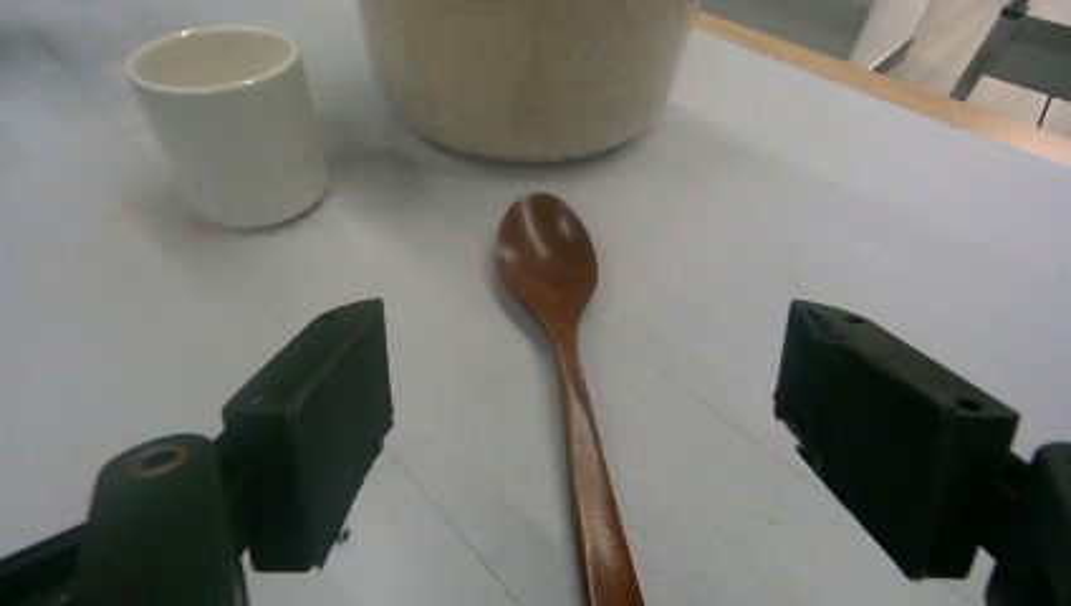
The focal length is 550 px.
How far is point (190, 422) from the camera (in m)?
0.182
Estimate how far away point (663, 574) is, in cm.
15.6
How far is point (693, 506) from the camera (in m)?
0.170
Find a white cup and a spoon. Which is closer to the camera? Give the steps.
White cup: pixel (233, 87), depth ≈ 20.0 cm
Spoon: pixel (544, 251), depth ≈ 22.3 cm
Compare the depths: 20.0 < 22.3
Answer: white cup
